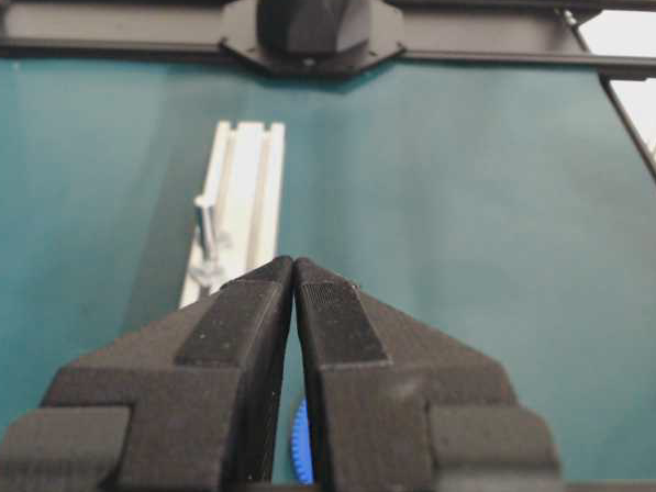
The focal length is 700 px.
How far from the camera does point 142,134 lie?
653 millimetres

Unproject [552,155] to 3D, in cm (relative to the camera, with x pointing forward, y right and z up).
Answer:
(67.3, 21.4, 8.7)

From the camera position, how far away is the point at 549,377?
472 mm

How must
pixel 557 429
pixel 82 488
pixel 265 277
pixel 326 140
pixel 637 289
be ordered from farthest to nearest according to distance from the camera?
1. pixel 326 140
2. pixel 637 289
3. pixel 557 429
4. pixel 265 277
5. pixel 82 488

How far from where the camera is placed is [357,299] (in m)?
0.128

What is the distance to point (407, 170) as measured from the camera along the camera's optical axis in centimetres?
64.4

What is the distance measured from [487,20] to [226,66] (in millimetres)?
325

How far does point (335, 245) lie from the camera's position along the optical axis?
574 mm

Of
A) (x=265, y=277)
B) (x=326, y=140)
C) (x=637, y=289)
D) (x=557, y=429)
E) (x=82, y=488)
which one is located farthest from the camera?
(x=326, y=140)

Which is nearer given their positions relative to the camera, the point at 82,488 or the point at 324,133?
the point at 82,488

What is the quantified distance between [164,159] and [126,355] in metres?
0.549

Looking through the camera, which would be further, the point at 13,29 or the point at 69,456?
the point at 13,29

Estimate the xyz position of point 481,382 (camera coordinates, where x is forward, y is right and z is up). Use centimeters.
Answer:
(9.2, 2.0, -1.8)

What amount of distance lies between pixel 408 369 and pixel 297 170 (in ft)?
1.798

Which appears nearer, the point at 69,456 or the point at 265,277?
the point at 69,456

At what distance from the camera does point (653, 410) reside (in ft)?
1.452

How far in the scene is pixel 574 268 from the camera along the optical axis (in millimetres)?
566

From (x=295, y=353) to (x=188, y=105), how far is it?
0.331m

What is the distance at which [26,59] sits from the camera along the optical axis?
0.751 metres

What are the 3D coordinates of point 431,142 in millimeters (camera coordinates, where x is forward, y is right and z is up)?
(680, 100, 101)

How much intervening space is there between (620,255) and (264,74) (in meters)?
0.394

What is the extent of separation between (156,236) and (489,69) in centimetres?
44.0

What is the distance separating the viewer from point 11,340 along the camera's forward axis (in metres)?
0.463
